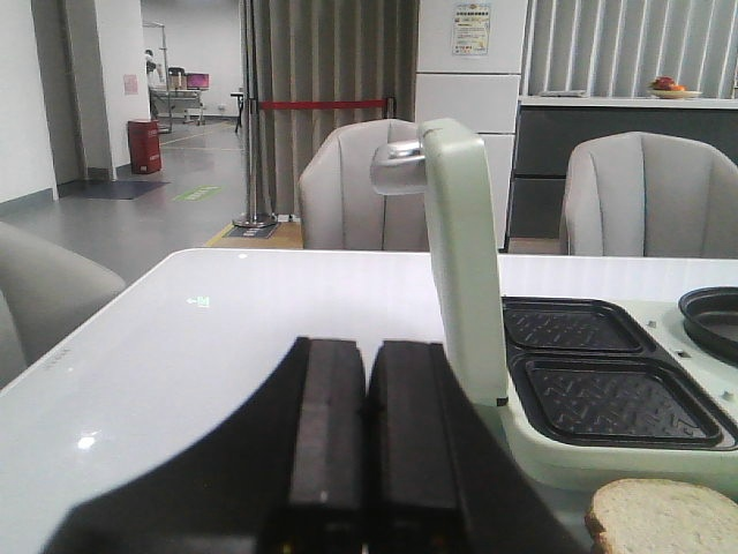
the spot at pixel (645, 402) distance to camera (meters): 0.417
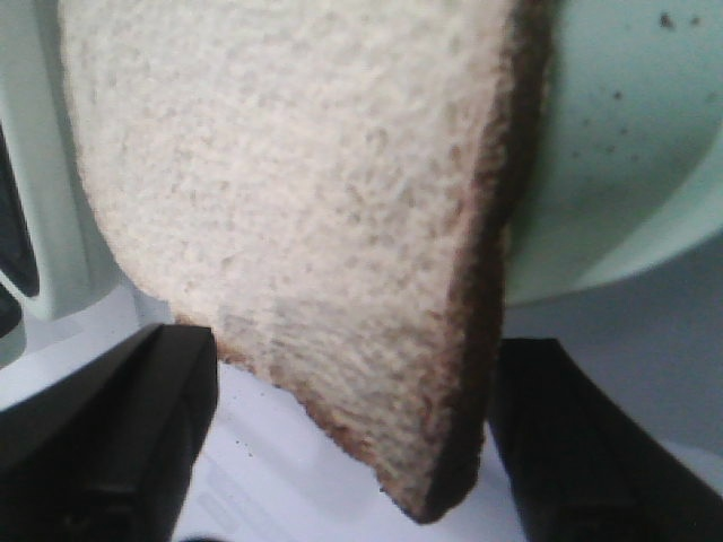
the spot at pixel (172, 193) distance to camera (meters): 0.143
